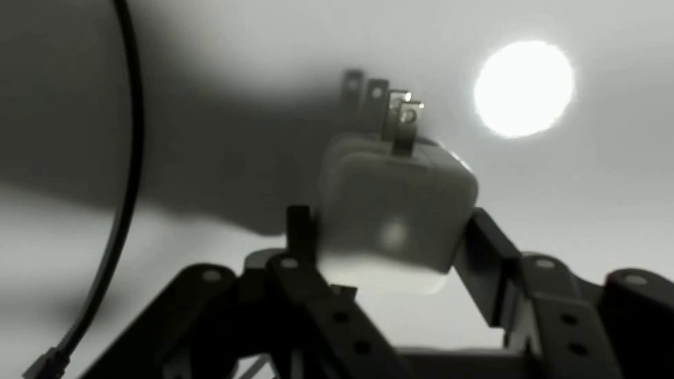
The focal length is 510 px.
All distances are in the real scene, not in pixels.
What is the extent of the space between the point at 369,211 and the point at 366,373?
7.0cm

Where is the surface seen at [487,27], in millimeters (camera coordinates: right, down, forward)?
(48, -52, 165)

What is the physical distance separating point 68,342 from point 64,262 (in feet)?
0.111

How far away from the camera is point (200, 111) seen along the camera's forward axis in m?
0.159

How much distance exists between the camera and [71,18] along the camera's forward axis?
14.1 cm

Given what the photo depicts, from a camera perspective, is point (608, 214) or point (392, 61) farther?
point (608, 214)

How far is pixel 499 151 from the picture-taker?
18.4cm

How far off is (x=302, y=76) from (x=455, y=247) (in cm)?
7.1

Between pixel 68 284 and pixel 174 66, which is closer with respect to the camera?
pixel 174 66

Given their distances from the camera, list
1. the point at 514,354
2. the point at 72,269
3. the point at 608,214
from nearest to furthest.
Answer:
the point at 514,354, the point at 72,269, the point at 608,214

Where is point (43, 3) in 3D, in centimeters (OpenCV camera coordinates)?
(-8.4, -5.3, 13.8)

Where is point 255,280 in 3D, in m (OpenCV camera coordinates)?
(-0.020, 0.023, 0.125)

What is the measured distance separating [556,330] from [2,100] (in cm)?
16.0

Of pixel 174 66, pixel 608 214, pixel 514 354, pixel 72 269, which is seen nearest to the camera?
pixel 514 354

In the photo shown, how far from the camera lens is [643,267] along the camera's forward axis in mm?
218

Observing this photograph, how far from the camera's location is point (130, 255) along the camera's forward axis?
0.177 meters

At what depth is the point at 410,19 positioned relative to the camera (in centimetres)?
15.9

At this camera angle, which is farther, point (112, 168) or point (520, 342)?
point (112, 168)

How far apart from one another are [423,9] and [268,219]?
0.087 m

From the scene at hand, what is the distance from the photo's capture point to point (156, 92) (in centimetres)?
15.5

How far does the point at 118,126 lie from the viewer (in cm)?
15.7

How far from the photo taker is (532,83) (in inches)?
6.91
